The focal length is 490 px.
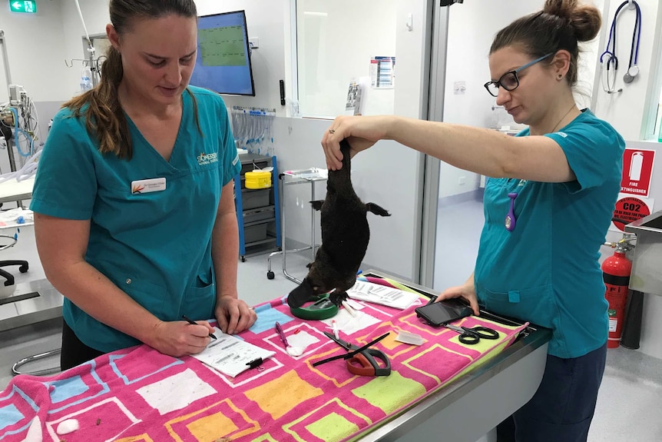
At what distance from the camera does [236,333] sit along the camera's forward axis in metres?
1.32

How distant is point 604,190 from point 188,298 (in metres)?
1.08

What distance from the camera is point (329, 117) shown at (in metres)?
4.22

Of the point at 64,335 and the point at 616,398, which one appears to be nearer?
the point at 64,335

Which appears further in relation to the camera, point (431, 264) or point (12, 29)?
point (12, 29)

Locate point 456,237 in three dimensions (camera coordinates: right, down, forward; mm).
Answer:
(901, 116, 3502)

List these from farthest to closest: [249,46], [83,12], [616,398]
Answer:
[83,12], [249,46], [616,398]

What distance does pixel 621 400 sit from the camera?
2.41m

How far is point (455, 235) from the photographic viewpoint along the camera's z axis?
3508mm

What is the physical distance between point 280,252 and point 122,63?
10.4 ft

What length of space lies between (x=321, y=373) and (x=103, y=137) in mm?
721

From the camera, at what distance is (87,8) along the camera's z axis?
23.9ft

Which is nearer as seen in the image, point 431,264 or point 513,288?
point 513,288

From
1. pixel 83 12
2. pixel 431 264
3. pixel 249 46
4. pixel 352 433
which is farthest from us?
pixel 83 12

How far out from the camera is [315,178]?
383 centimetres

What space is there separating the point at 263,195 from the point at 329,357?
12.0 ft

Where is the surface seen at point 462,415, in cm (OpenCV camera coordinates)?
(30, 44, 111)

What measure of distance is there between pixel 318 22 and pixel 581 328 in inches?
140

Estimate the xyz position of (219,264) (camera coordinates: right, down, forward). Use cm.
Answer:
(-33, 13, 145)

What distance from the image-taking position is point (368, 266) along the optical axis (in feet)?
13.2

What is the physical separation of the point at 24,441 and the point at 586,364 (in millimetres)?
1280

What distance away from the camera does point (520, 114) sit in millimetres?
1215

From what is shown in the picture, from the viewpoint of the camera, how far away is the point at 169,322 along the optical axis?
3.97 ft
